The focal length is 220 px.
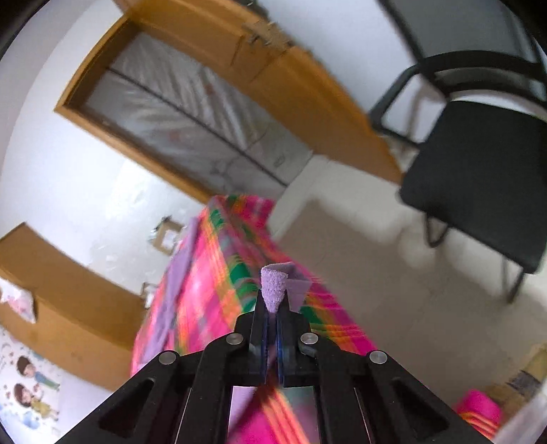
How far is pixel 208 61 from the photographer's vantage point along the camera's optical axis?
113.4 cm

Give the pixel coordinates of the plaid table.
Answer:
(212, 278)

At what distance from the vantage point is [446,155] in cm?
41.5

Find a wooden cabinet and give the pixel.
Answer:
(63, 296)

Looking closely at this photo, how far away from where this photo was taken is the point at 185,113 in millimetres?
1409

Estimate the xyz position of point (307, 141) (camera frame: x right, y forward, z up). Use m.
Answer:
(0.262, 1.637, 0.634)

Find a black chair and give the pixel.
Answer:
(488, 172)

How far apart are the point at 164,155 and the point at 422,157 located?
1592 millimetres

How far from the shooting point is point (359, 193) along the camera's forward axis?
1.24 m

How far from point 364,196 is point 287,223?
2.170 ft

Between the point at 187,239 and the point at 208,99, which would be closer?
the point at 187,239

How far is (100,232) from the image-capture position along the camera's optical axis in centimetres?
122.6

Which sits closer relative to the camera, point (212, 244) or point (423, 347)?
point (212, 244)

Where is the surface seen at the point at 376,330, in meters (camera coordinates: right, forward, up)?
(0.437, 0.773, -0.450)

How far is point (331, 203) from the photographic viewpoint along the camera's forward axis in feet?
4.60

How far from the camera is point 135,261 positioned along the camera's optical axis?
139.2 centimetres

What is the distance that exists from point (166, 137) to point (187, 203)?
557 millimetres

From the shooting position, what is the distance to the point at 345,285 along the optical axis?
1.02 m

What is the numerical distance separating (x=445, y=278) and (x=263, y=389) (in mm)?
844

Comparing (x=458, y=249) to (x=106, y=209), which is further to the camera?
(x=106, y=209)
